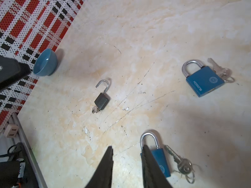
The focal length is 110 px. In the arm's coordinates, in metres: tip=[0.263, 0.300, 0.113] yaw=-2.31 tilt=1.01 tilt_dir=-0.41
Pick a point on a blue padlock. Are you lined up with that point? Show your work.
Blue padlock: pixel (161, 161)
Spot straight below the gripper: (152, 150)
Error right in the image ≈ 0.014 m
Error up in the image ≈ -0.013 m
Image right, in the arm's axes = (cos(yaw), sin(yaw)) = (cos(-2.31), sin(-2.31)) = (-0.674, -0.739)
Image up, in the arm's axes = (-sin(yaw), cos(yaw)) = (0.739, -0.674)
Move = error right · image right + error up · image up = 0.014 · (-0.674, -0.739) + (-0.013) · (0.739, -0.674) = (-0.019, -0.002) m
Goal = tip + move = (0.263, 0.300) + (-0.019, -0.002) = (0.244, 0.298) m
Length of the move = √((-0.019)² + (-0.002)²) = 0.019 m
Lined up (within 0.02 m)? 0.019 < 0.02, so yes
